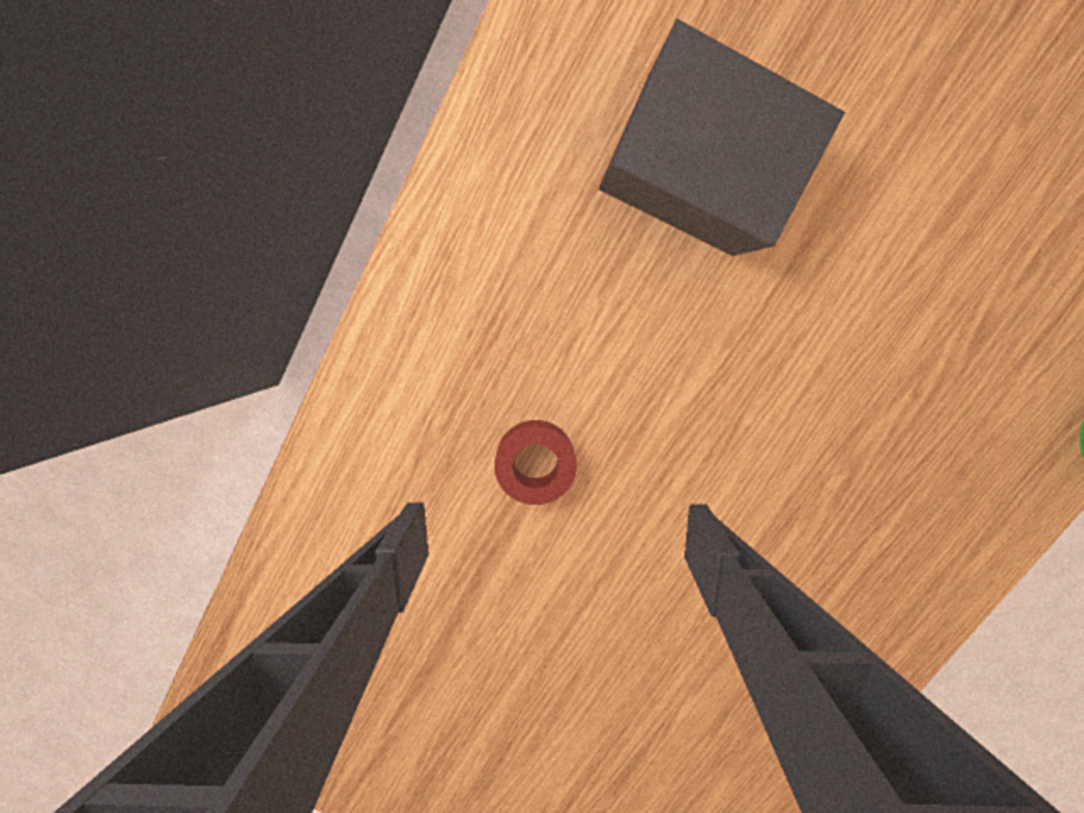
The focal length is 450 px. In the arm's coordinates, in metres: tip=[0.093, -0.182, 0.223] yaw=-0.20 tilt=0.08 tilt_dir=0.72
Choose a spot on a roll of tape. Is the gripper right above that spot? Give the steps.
Roll of tape: pixel (536, 485)
Where the gripper would land: (542, 395)
Offset right in the picture ≈ -0.005 m
Offset up in the picture ≈ -0.061 m
Picture right, in the arm's axes = (cos(yaw), sin(yaw)) = (cos(-0.20), sin(-0.20)) = (0.980, -0.199)
Picture up, in the arm's axes = (-sin(yaw), cos(yaw)) = (0.199, 0.980)
Move = offset right · picture right + offset up · picture up = -0.005 · (0.980, -0.199) + (-0.061) · (0.199, 0.980) = (-0.017, -0.059) m
Target = tip + move = (0.093, -0.182) + (-0.017, -0.059) = (0.076, -0.241) m
Distance to move = √((-0.017)² + (-0.059)²) = 0.061 m
Lined up (within 0.02 m)? 0.061 ≥ 0.02, so no
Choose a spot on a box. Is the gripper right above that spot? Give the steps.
Box: pixel (718, 144)
Where the gripper would land: (542, 395)
Offset right in the picture ≈ 0.091 m
Offset up in the picture ≈ 0.144 m
Picture right, in the arm's axes = (cos(yaw), sin(yaw)) = (cos(-0.20), sin(-0.20)) = (0.980, -0.199)
Picture up, in the arm's axes = (-sin(yaw), cos(yaw)) = (0.199, 0.980)
Move = offset right · picture right + offset up · picture up = 0.091 · (0.980, -0.199) + 0.144 · (0.199, 0.980) = (0.118, 0.123) m
Target = tip + move = (0.093, -0.182) + (0.118, 0.123) = (0.211, -0.059) m
Distance to move = √(0.118² + 0.123²) = 0.170 m
Lined up (within 0.02 m)? 0.170 ≥ 0.02, so no
